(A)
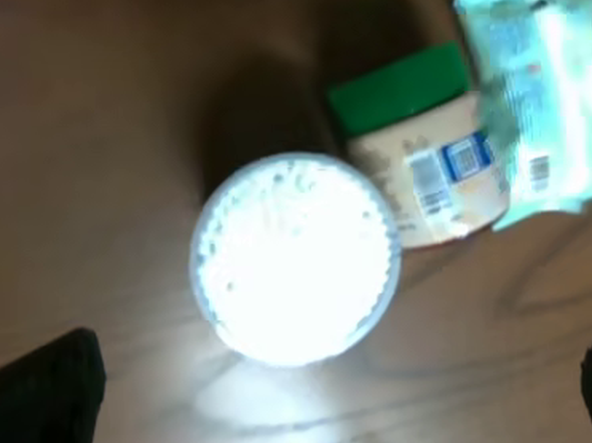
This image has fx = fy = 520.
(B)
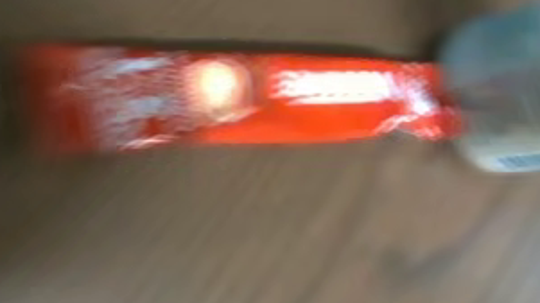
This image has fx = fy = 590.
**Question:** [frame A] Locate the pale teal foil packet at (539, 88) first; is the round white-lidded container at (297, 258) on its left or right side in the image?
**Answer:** left

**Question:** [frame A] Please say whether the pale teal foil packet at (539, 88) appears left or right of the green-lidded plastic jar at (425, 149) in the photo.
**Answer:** right

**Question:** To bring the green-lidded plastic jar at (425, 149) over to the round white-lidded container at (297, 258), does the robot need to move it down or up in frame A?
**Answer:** down

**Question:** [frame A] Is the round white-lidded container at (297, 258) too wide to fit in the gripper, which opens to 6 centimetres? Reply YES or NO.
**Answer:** YES

